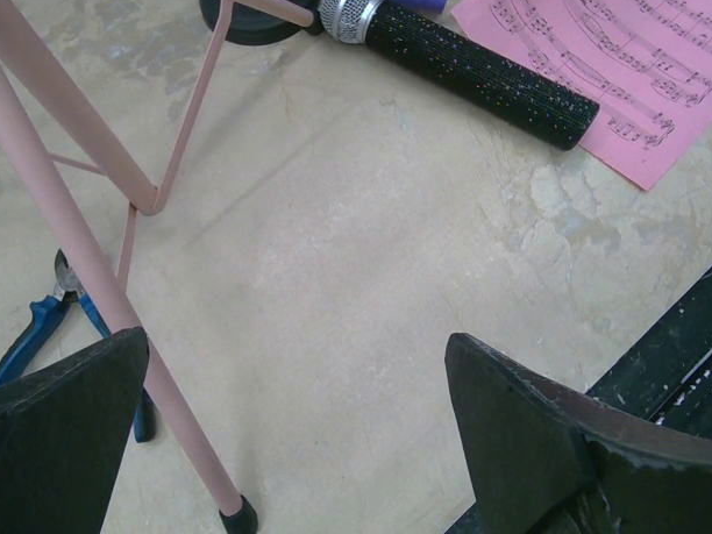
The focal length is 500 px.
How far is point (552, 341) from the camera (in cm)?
34.0
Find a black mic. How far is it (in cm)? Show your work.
Pixel: (518, 94)
Edges: (442, 86), (467, 40)
Size in the image = √((467 − 442)² + (86 − 40)²) = 52 px
Real size ≈ 3.8 cm
Depth = focal length × real size / size in the image = 500 × 3.8 / 52 = 36.5 cm
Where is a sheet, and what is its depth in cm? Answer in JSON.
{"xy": [654, 42], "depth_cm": 41.9}
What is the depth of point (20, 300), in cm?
37.3
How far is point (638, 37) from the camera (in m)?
0.421
